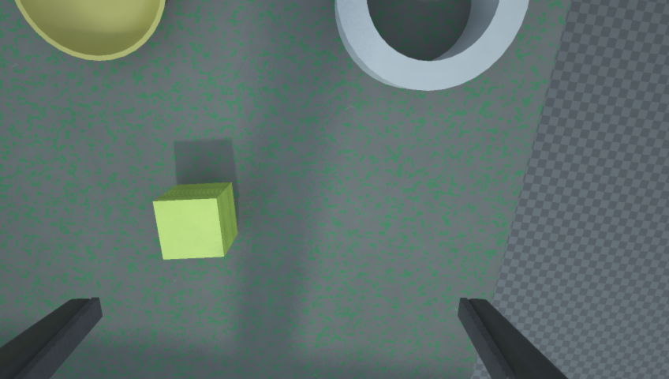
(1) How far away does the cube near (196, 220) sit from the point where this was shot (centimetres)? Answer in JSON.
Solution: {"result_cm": 26.0}
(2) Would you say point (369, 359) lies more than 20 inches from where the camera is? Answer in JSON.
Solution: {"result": false}
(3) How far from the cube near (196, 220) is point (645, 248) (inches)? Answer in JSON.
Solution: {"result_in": 49.4}
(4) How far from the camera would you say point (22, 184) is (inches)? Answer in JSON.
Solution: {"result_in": 11.6}
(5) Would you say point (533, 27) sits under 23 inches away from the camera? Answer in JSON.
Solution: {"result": true}
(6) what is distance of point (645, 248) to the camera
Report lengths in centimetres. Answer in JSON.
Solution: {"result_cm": 107.1}
